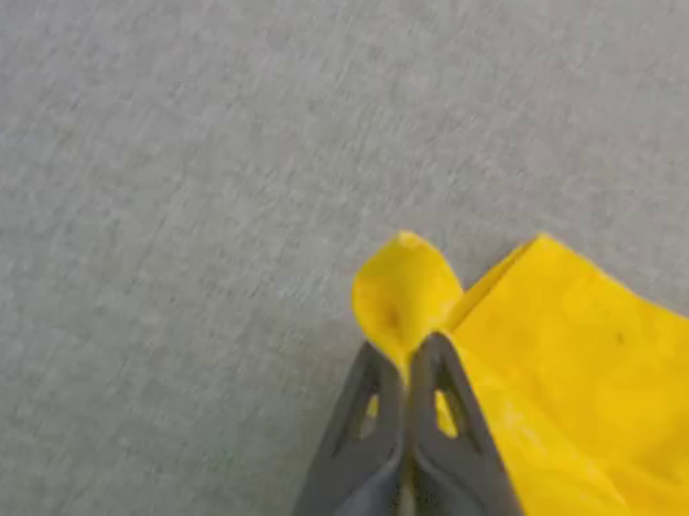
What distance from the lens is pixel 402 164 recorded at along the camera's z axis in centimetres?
16.9

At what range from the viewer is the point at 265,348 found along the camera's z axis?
143 millimetres

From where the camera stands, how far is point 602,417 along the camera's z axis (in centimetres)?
14.6

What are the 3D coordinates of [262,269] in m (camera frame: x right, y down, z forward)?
(-0.018, 0.002, 0.150)

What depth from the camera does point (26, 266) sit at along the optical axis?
0.459ft

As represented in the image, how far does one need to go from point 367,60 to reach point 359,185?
38mm

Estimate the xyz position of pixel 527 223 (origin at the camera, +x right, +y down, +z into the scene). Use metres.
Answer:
(0.047, -0.009, 0.170)

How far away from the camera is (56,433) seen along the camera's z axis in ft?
0.424

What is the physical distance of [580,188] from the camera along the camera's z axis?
179 millimetres

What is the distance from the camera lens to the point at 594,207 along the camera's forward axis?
6.99 inches

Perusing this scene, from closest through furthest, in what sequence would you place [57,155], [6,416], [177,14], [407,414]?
1. [407,414]
2. [6,416]
3. [57,155]
4. [177,14]

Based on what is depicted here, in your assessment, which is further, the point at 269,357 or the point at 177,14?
the point at 177,14

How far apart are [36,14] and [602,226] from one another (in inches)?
5.93

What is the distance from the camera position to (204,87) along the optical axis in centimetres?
16.5

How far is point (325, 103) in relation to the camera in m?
0.171

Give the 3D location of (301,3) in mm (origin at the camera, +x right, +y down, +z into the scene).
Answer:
(-11, -68, 183)

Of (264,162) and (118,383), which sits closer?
(118,383)

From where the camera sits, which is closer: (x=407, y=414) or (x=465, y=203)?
(x=407, y=414)

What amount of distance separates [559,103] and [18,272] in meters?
0.146

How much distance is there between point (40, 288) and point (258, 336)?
4.5 cm

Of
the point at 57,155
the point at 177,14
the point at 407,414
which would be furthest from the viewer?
the point at 177,14

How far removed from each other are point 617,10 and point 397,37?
0.081 metres
